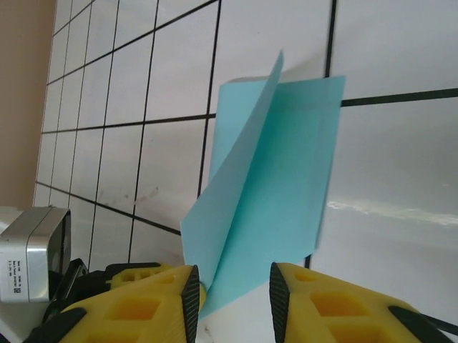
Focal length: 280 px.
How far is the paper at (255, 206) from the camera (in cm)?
19.2
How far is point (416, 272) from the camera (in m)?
0.127
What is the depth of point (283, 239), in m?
0.175
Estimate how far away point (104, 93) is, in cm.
37.7
